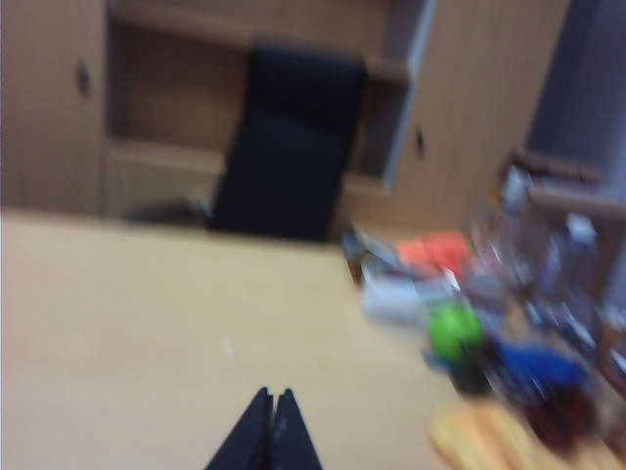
Query: Let me know whether the point at 396,114 is farther from the camera than 8.5 feet. (Y/N)
Result: N.
Query: Give me the depth of the point at 589,122. Give it in feet. Reply in plain English.
Result: Relative to the camera, the point at 589,122 sits at a depth of 6.0 feet.
Query: Give an estimate of the distance between the point at 589,122 and the point at 79,104. Give it in feet. Reply in plain English.
Result: Straight-line distance, the point at 589,122 to the point at 79,104: 6.3 feet.
Query: Which is nearer to the camera, would you say: the point at 129,387 or the point at 429,53? Reply in plain English.
Result: Comparing the point at 129,387 and the point at 429,53, the smaller distance from the camera belongs to the point at 129,387.
